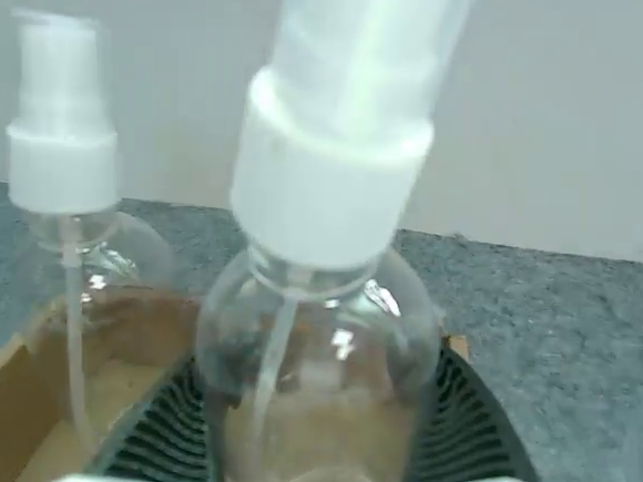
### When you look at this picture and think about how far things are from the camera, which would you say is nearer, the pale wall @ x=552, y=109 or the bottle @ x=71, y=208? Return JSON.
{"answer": "bottle"}

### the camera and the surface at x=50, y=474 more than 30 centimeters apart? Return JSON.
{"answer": false}

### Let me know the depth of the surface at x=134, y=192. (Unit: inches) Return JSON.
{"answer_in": 12.6}

